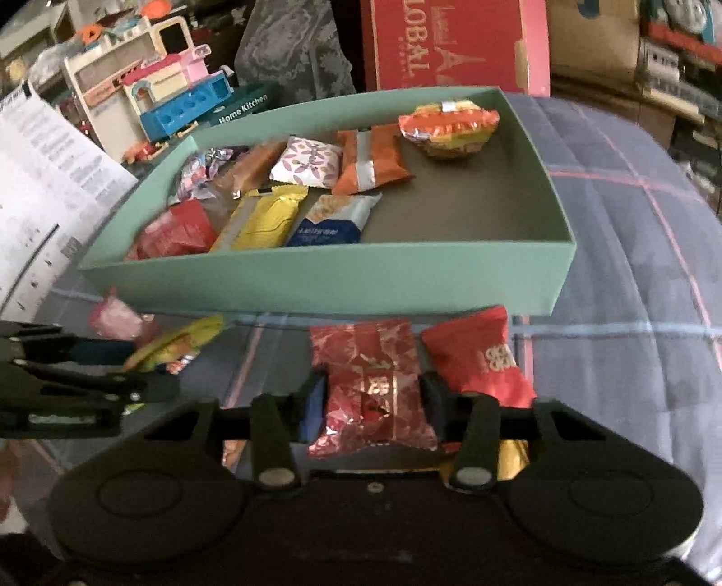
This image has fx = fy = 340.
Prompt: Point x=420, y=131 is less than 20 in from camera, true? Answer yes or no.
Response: Yes

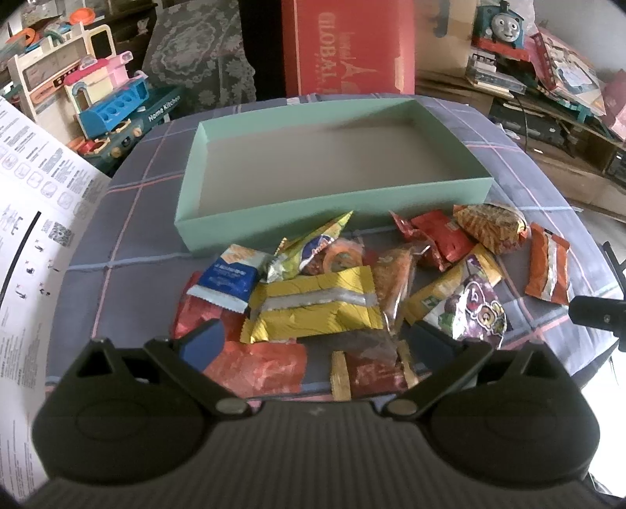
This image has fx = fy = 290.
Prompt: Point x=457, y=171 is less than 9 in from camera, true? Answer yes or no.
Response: No

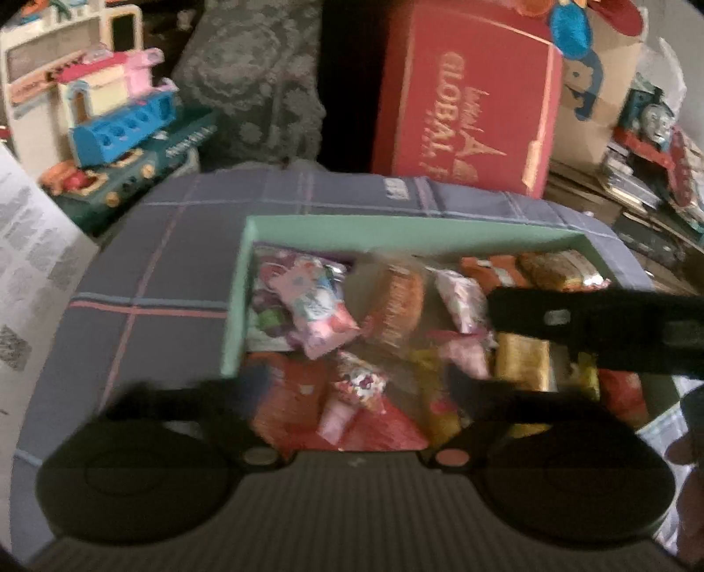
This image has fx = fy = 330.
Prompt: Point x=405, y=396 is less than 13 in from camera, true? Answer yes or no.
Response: Yes

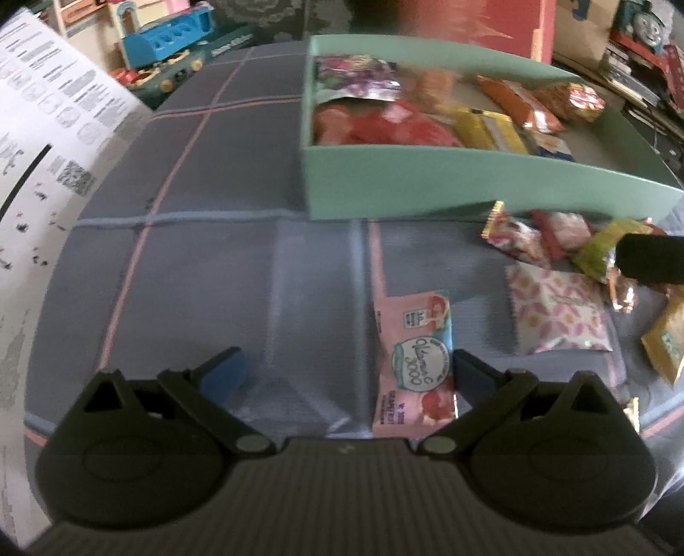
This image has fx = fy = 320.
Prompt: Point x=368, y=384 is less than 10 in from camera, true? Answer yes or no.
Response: Yes

